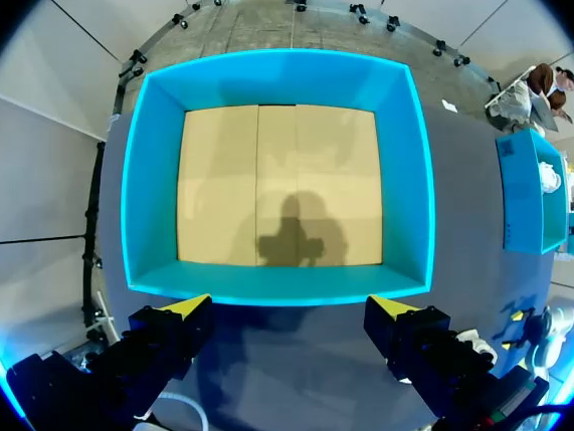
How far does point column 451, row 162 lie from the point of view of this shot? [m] 0.341 m.
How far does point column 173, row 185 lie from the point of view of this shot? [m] 0.329 m.
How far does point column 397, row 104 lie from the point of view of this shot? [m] 0.250 m.
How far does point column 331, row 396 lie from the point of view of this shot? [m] 0.336 m.
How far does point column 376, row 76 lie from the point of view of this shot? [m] 0.238 m.
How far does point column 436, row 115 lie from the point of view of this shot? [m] 0.342 m.
